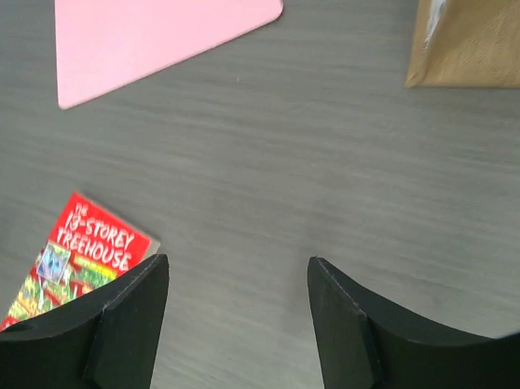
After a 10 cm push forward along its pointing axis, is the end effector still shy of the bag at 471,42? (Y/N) Y.
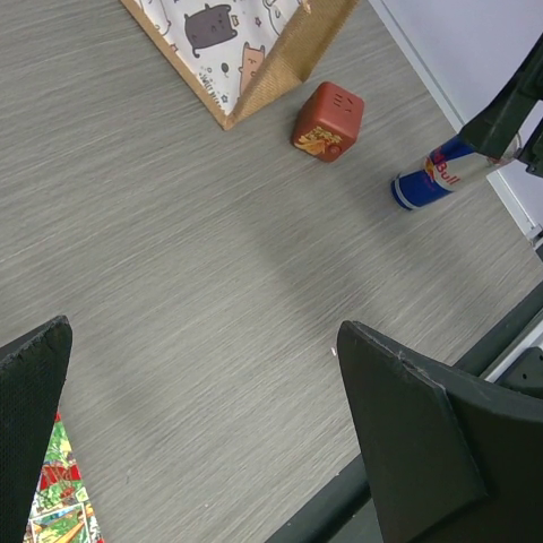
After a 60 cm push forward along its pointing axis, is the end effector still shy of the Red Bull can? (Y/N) N.
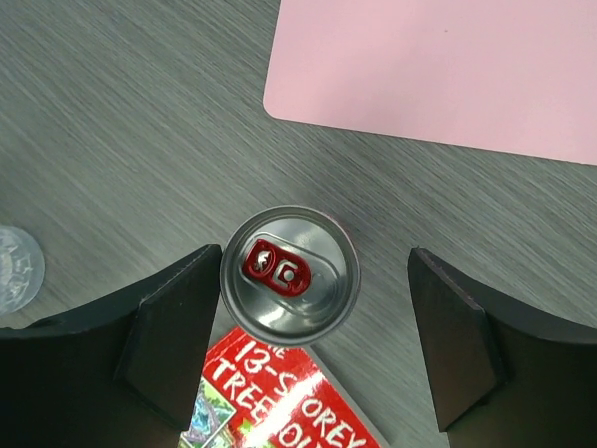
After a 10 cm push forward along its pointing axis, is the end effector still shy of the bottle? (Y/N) N.
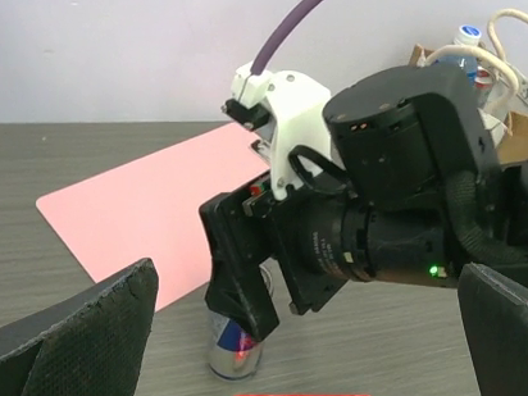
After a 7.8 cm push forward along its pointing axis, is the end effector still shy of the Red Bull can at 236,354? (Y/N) Y.
